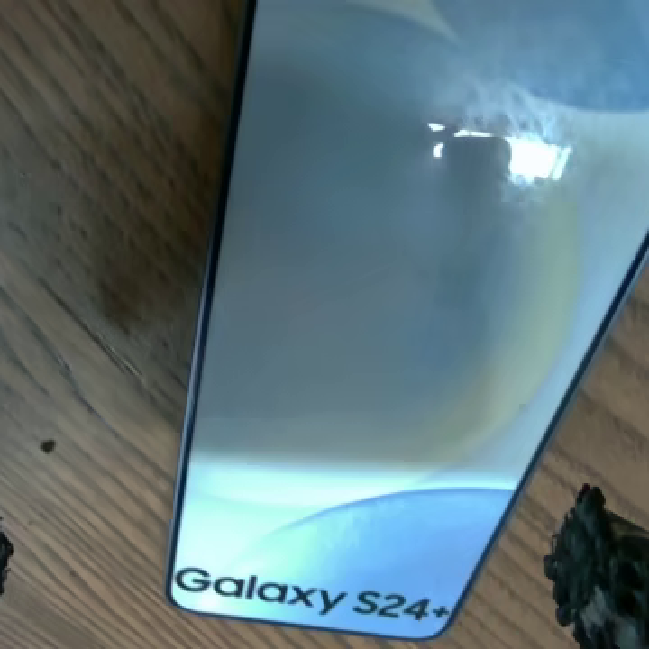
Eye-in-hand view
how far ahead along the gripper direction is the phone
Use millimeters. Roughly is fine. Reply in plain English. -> Roughly 25 millimetres ahead of the tips.
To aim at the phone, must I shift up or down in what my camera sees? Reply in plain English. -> I'd say up.
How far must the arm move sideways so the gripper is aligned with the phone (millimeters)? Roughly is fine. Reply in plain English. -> Close to 29 millimetres right.
